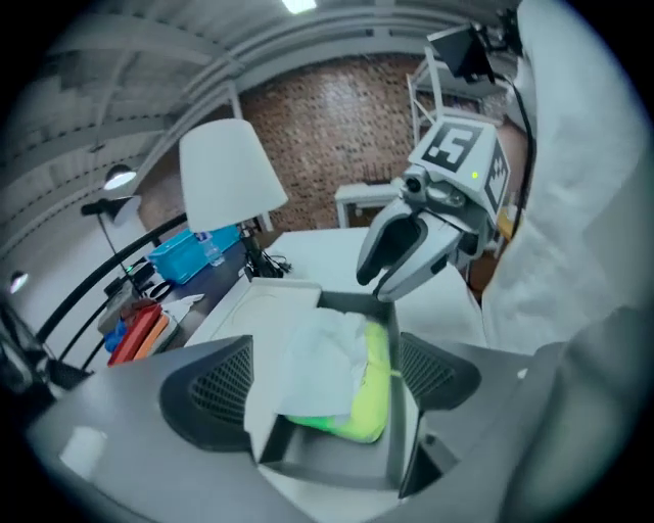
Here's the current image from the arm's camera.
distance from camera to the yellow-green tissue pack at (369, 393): 118 mm
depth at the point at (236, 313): 215 mm
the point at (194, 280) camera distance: 483 mm
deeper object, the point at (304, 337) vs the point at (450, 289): the point at (450, 289)
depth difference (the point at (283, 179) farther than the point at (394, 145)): 460 mm
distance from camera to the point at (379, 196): 1238 mm
